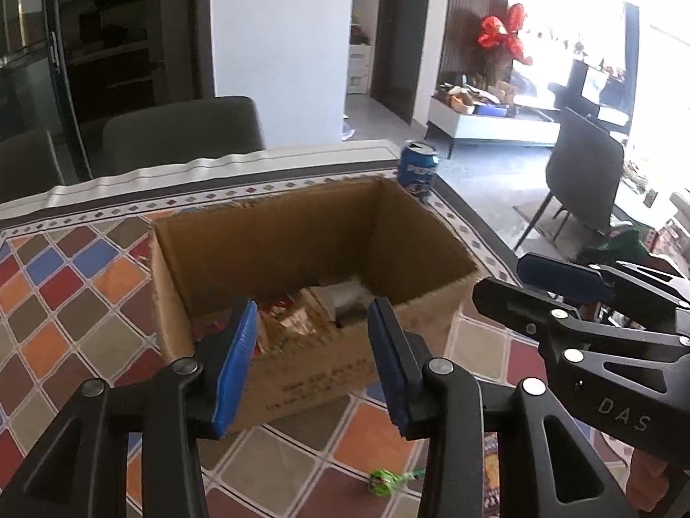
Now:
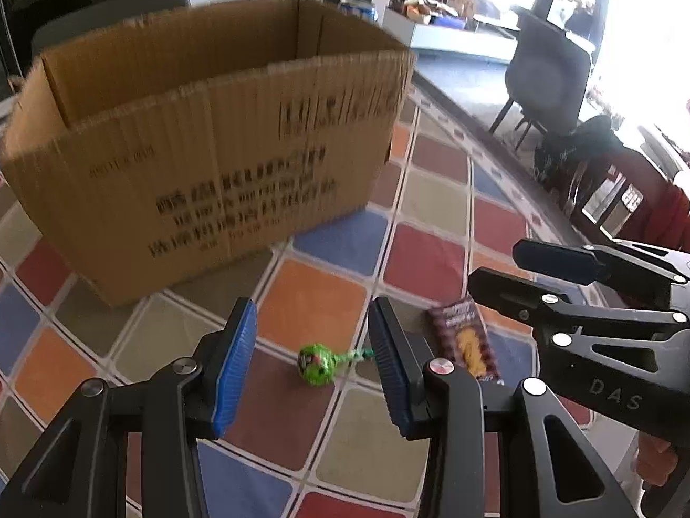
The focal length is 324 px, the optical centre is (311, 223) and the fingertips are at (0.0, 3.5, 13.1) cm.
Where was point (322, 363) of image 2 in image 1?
[386, 483]
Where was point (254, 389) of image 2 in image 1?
[331, 495]
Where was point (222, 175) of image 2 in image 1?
[333, 368]
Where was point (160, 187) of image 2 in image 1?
[287, 380]
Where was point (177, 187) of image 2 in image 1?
[300, 378]
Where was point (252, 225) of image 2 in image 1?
[341, 385]
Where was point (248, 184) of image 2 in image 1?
[349, 370]
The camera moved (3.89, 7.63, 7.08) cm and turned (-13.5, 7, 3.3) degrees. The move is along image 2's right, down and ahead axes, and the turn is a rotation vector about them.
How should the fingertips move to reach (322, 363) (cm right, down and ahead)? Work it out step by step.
Same point in image 1: (386, 483)
Lens distortion: too large to triangulate
Depth by eye ≈ 17.7 cm
Right of the camera ≈ 0.6 cm
Down from the camera ≈ 8.1 cm
From the fingertips = (right, down, depth) - fingertips = (0.6, 8.1, 17.7) - (0.0, 3.5, 13.1) = (0.6, 4.6, 4.6) cm
Between the fingers? no
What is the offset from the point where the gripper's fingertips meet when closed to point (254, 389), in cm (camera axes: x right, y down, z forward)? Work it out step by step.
Same point in image 1: (331, 495)
Lens distortion: too large to triangulate
Depth by eye ≈ 18.5 cm
Right of the camera ≈ -3.6 cm
Down from the camera ≈ 10.6 cm
From the fingertips = (right, down, depth) - fingertips = (-3.6, 10.6, 18.5) - (0.0, 3.5, 13.1) = (-3.6, 7.1, 5.4) cm
Between the fingers? no
